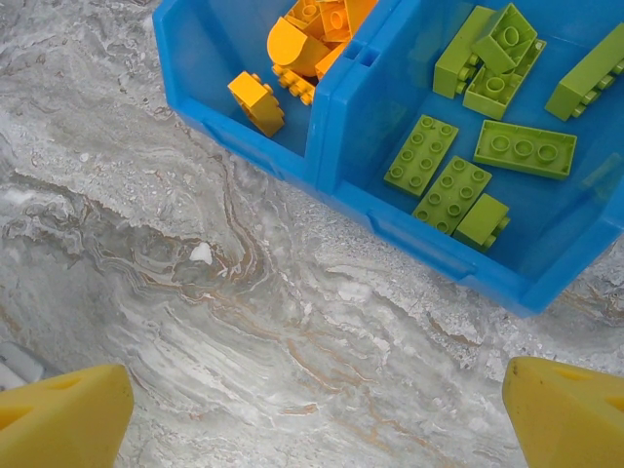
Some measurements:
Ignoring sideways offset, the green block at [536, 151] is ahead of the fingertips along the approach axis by 20.5 cm.
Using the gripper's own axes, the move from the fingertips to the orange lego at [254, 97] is 4.6 cm to the left, 4.2 cm up and 24.7 cm forward.
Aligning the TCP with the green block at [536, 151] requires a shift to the right.
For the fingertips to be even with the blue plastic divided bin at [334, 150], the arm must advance 16.0 cm.
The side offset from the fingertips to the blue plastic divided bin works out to 1.3 cm to the right.
